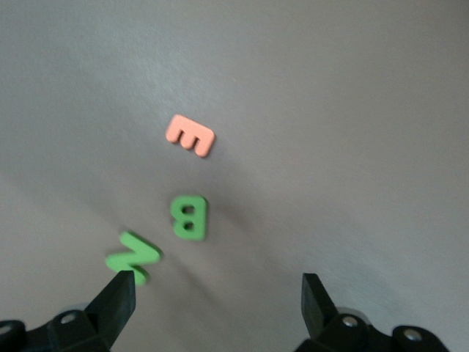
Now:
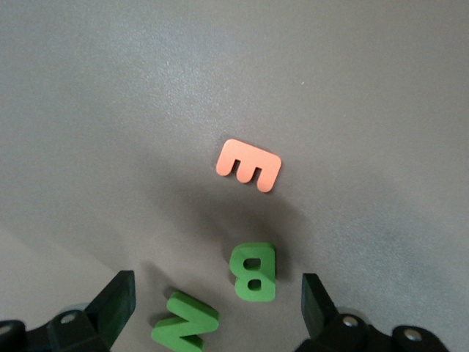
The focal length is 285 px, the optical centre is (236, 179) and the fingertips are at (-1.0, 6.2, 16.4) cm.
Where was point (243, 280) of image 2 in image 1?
[180, 222]
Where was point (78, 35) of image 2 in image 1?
[71, 29]
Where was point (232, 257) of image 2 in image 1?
[173, 204]
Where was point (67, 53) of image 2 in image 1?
[61, 42]
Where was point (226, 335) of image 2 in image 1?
[165, 267]
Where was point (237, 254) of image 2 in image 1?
[177, 202]
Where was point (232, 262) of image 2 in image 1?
[172, 208]
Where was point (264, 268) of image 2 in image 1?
[197, 214]
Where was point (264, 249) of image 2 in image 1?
[197, 199]
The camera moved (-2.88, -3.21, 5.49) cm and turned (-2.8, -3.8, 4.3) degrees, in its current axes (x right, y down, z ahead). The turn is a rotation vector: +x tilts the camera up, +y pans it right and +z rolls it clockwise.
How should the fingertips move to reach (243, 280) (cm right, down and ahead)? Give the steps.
Same point in image 1: (180, 222)
Lens distortion: small
With the camera's turn undone = (180, 222) rotated by (2.8, 3.8, -4.3) degrees = (202, 211)
Parallax in y = 211 - 280 = -69 px
Pixels from centre = 211 - 179 = 32 px
Depth = (focal length * move down - pixels from centre * move ahead) / parallax = (285 * (-3.21) - 32 * 5.49) / (-69) = (-914.85 - 175.68) / (-69) = -1090.53 / (-69) = 15.8 cm
Right of the camera = (x - centre x) * depth / focal length = (243 - 236) * 15.8 / 285 = 0.4 cm
Down from the camera = (y - centre y) * depth / focal length = (280 - 179) * 15.8 / 285 = 5.6 cm
Offset = (right, down, depth) - fingertips = (0.4, 5.6, 15.8) - (-1.0, 6.2, 16.4) = (1.4, -0.6, -0.6) cm
Would the fingertips close on that exact spot? yes
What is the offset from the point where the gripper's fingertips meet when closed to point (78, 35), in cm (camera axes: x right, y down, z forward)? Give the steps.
Same point in image 1: (71, 29)
Lens distortion: small
With the camera's turn undone = (71, 29) rotated by (2.8, 3.8, -4.3) degrees = (80, 29)
Parallax in y = 29 - 35 = -6 px, too small to triangulate
Depth by eye: about 15.2 cm
Right of the camera = (x - centre x) * depth / focal length = (78 - 236) * 15.2 / 285 = -8.4 cm
Down from the camera = (y - centre y) * depth / focal length = (35 - 179) * 15.2 / 285 = -7.7 cm
Offset = (right, down, depth) - fingertips = (-8.4, -7.7, 15.2) - (-1.0, 6.2, 16.4) = (-7.4, -13.9, -1.2) cm
Would the fingertips close on that exact spot? no
